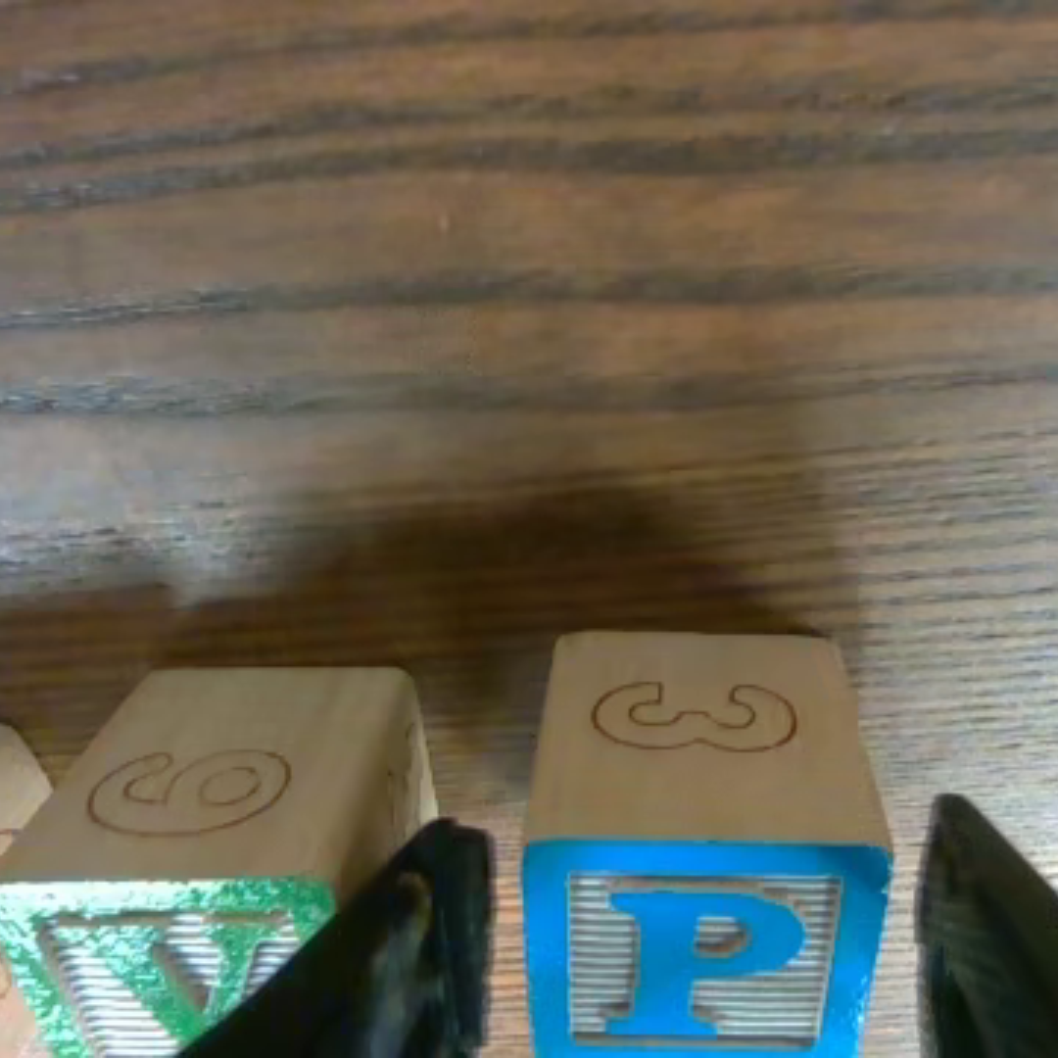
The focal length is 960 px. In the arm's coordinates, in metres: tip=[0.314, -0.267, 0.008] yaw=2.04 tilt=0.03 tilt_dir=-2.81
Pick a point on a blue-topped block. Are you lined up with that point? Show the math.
Blue-topped block: pixel (706, 877)
Where the gripper would land: (661, 868)
Gap right in the picture ≈ 0.005 m
Gap up in the picture ≈ 0.013 m
Picture right, in the arm's axes = (cos(yaw), sin(yaw)) = (cos(2.04), sin(2.04)) = (-0.452, 0.892)
Picture up, in the arm's axes = (-sin(yaw), cos(yaw)) = (-0.892, -0.452)
Move = gap right × picture right + gap up × picture up = 0.005 × (-0.452, 0.892) + 0.013 × (-0.892, -0.452) = (-0.014, -0.001) m
New position = tip + move = (0.314, -0.267) + (-0.014, -0.001) = (0.300, -0.268) m
Distance to move = √((-0.014)² + (-0.001)²) = 0.014 m
Lined up (within 0.02 m)? 0.014 < 0.02, so yes
